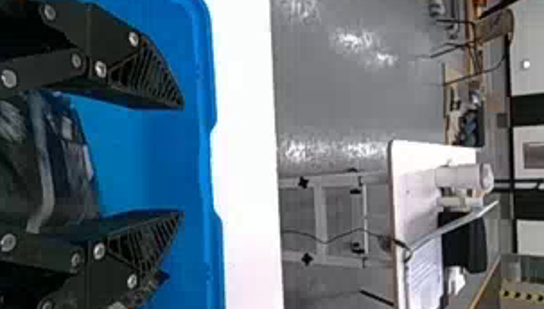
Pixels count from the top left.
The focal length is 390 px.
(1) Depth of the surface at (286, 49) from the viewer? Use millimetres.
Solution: Close to 1929 millimetres.
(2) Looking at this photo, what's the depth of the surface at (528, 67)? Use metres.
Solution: 7.294 metres, roughly.
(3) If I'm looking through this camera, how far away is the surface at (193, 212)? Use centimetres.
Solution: Looks like 35.5 centimetres.
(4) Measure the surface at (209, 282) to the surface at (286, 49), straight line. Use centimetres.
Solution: Around 170.7 centimetres.
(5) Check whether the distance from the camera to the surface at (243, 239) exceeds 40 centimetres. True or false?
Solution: True
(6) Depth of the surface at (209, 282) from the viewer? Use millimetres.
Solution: Maybe 349 millimetres.
